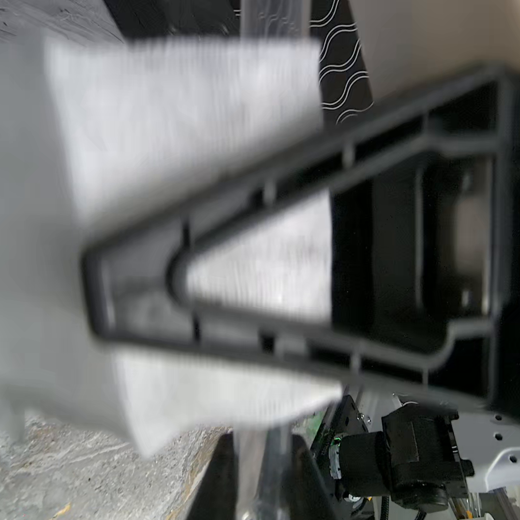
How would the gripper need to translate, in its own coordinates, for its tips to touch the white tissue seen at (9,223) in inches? 1.8 to the left, 2.7 up, 0.3 back
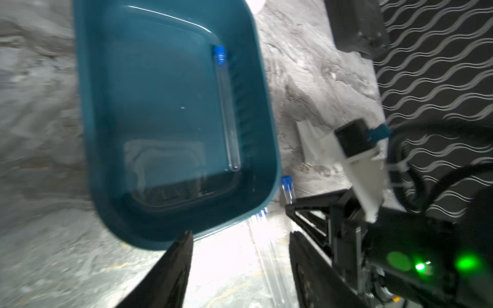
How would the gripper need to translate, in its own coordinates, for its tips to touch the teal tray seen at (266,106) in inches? 1.1 to the right, 1.4 up, 5.4 forward
